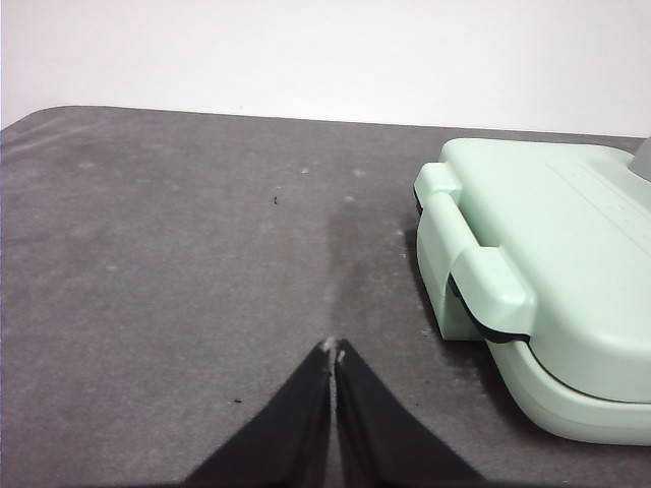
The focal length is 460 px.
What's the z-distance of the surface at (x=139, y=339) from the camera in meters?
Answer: 0.289 m
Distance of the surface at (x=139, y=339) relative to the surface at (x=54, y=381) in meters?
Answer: 0.050 m
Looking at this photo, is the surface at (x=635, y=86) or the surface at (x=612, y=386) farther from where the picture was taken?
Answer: the surface at (x=635, y=86)
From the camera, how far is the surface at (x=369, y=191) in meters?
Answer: 0.498 m
